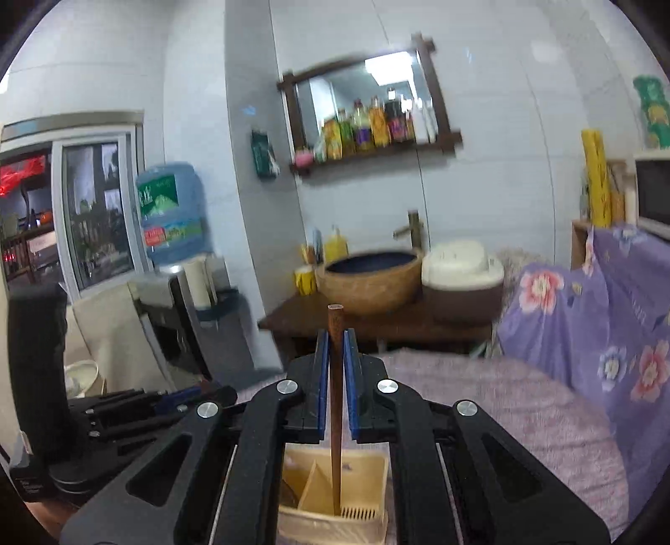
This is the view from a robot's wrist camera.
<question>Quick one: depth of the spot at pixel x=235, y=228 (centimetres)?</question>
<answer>91.1</answer>
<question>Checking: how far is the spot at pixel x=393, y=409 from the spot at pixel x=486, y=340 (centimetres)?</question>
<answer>66.8</answer>
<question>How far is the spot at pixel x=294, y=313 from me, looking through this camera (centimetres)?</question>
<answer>94.5</answer>
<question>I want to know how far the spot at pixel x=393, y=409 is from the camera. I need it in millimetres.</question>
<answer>70</answer>
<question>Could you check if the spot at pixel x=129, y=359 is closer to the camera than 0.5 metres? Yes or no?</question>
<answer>no</answer>
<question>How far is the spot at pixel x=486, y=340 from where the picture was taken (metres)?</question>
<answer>0.593</answer>
